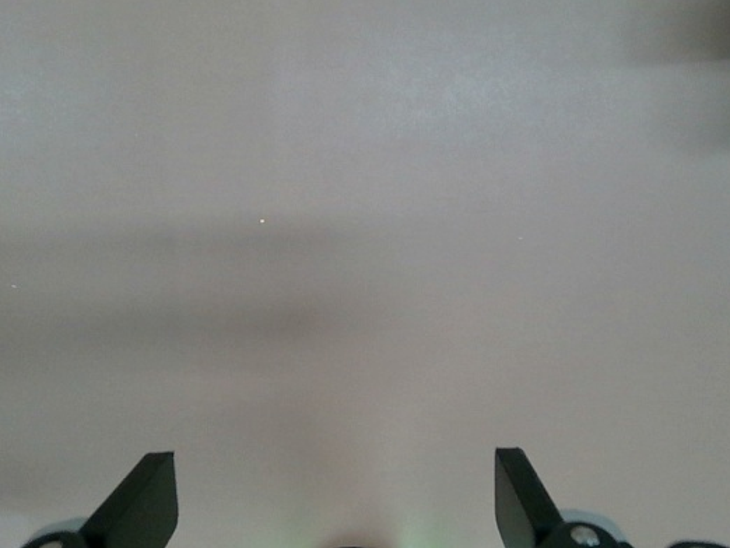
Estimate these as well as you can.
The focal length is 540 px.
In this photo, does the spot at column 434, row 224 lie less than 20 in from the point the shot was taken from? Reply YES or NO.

NO

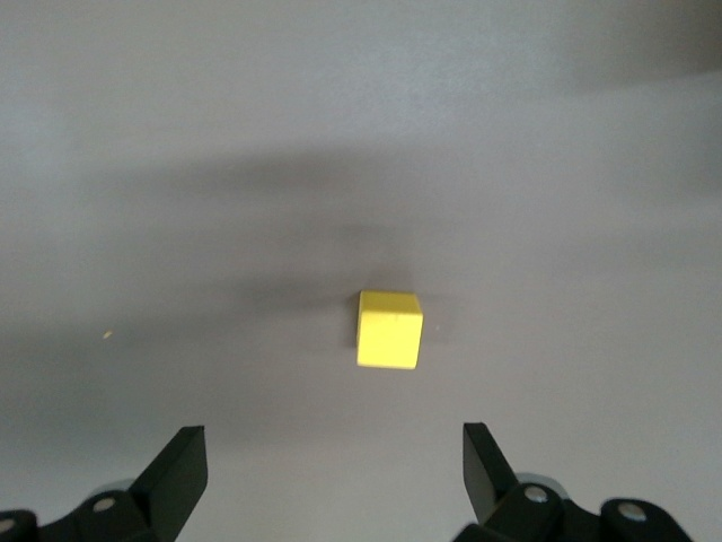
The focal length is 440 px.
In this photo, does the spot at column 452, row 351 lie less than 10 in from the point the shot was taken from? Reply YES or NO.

NO

